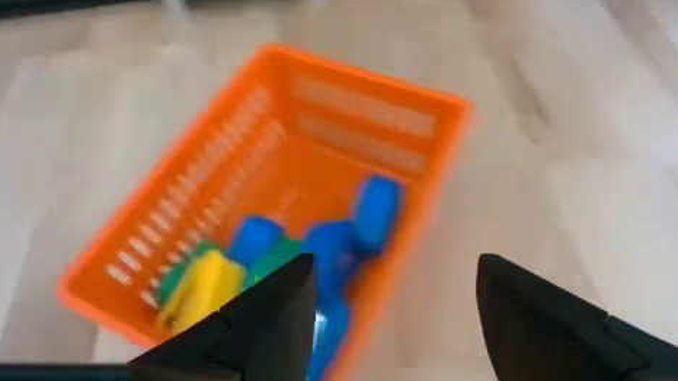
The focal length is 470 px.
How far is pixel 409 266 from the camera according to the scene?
0.23 m

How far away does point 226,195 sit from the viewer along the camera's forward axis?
242mm

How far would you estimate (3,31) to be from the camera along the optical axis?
0.38 m

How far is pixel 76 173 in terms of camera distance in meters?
0.29

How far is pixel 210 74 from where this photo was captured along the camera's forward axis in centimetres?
32.7

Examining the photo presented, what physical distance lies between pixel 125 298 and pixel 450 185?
0.553 feet

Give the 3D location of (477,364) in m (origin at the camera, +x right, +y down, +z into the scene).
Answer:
(0.061, 0.076, 0.202)

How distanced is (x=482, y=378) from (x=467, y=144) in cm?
13.2

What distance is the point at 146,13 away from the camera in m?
0.38

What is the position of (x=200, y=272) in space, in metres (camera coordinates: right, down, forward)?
(-0.058, 0.035, 0.200)

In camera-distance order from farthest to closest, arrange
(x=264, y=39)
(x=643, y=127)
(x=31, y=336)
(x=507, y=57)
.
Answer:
(x=264, y=39) > (x=507, y=57) > (x=643, y=127) > (x=31, y=336)

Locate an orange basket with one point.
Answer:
(280, 214)

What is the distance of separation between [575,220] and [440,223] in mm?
70

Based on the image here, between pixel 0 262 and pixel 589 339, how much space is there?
28.7 cm

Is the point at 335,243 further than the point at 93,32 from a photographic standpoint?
No

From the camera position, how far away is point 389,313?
219mm

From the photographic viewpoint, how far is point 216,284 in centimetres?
19.4

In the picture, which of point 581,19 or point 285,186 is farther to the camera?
point 581,19
